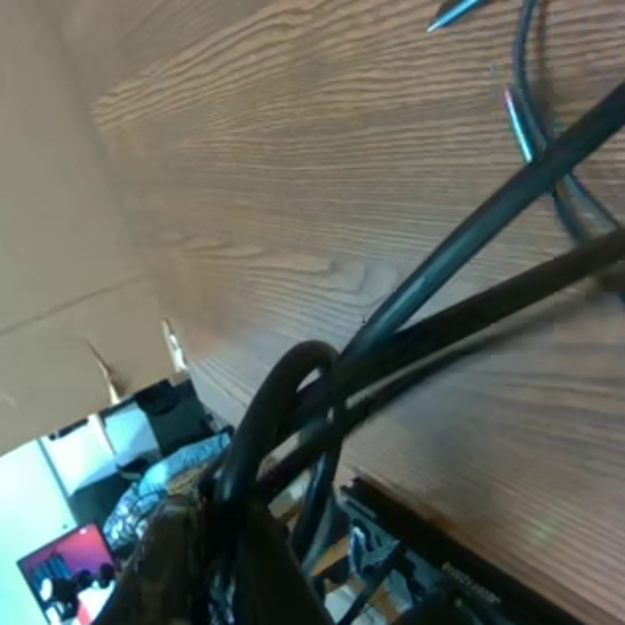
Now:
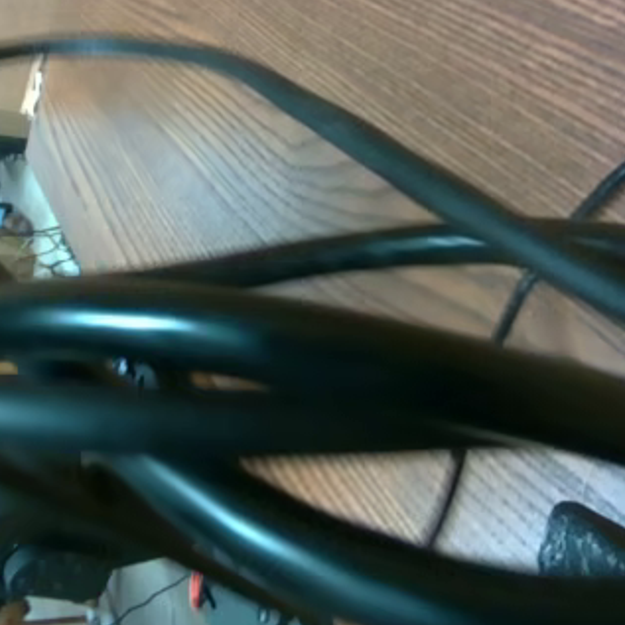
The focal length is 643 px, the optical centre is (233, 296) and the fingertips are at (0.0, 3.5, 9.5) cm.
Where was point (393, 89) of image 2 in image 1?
[382, 214]
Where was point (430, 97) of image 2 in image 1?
[408, 206]
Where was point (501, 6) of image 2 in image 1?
[404, 120]
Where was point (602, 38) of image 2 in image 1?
[479, 103]
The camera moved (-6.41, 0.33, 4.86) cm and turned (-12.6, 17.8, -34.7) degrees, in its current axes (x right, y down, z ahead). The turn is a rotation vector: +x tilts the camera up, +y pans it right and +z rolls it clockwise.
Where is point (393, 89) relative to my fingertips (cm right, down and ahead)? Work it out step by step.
Same point in image 1: (382, 214)
Lens distortion: small
Without the rotation = (382, 214) rotated by (12.6, -17.8, 34.7) degrees = (255, 120)
Shift in x = 255 - 393 = -138 px
Pixels from centre = 255 - 233 = 22 px
Depth = (focal length * move right - pixels from centre * move ahead) / shift = (643 * (-6.41) - 22 * 4.86) / (-138) = (-4121.63 - 106.92) / (-138) = -4228.55 / (-138) = 30.6 cm
Right of the camera = (x - centre x) * depth / focal length = (393 - 233) * 30.6 / 643 = 7.6 cm
Down from the camera = (y - centre y) * depth / focal length = (89 - 296) * 30.6 / 643 = -9.9 cm
Offset = (right, down, depth) - fingertips = (7.6, -9.9, 30.6) - (0.0, 3.5, 9.5) = (7.6, -13.4, 21.1) cm
Would closing now pinch that exact spot? no
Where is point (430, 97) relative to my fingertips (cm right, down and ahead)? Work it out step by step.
Same point in image 1: (408, 206)
Lens distortion: small
Without the rotation = (408, 206) rotated by (12.6, -17.8, 34.7) degrees = (279, 129)
Shift in x = 279 - 430 = -151 px
Pixels from centre = 279 - 233 = 46 px
Depth = (focal length * move right - pixels from centre * move ahead) / shift = (643 * (-6.41) - 46 * 4.86) / (-151) = (-4121.63 - 223.56) / (-151) = -4345.19 / (-151) = 28.8 cm
Right of the camera = (x - centre x) * depth / focal length = (430 - 233) * 28.8 / 643 = 8.8 cm
Down from the camera = (y - centre y) * depth / focal length = (97 - 296) * 28.8 / 643 = -8.9 cm
Offset = (right, down, depth) - fingertips = (8.8, -8.9, 28.8) - (0.0, 3.5, 9.5) = (8.8, -12.4, 19.3) cm
Would closing now pinch that exact spot? no
